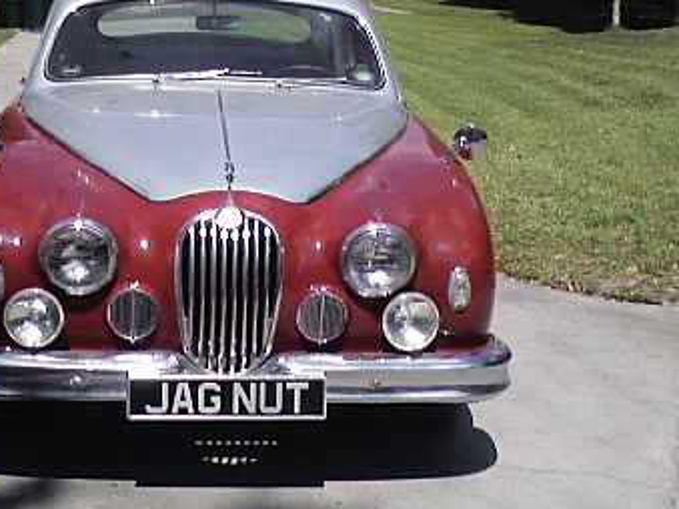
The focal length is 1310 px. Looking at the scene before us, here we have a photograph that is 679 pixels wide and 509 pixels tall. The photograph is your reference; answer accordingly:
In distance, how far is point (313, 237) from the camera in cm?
423

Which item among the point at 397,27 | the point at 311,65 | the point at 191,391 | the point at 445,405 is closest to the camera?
the point at 191,391

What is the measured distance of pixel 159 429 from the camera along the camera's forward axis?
489 centimetres

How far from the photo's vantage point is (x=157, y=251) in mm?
4140

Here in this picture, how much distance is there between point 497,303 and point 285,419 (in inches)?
111

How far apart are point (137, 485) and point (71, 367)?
1.83 ft

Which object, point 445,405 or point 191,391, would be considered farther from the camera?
point 445,405

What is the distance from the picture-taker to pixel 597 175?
412 inches

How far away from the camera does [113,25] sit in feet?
19.2

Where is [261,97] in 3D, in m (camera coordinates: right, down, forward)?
(-0.32, -0.65, 5.36)

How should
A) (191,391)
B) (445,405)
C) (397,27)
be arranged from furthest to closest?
(397,27) → (445,405) → (191,391)

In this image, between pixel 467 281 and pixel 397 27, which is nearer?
pixel 467 281

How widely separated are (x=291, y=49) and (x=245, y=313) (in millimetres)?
2068

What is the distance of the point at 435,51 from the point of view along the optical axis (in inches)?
950

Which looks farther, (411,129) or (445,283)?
(411,129)

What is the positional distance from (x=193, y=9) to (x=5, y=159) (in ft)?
5.47

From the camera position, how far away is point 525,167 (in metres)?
10.9

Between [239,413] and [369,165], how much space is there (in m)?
1.04

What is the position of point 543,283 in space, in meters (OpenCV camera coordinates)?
(1.12, 0.16, 7.26)

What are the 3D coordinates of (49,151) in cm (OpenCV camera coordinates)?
(-104, -37, 460)

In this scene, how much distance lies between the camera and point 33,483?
172 inches

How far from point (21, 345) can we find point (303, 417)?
0.92 m

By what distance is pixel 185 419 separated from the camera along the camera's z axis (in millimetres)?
4107
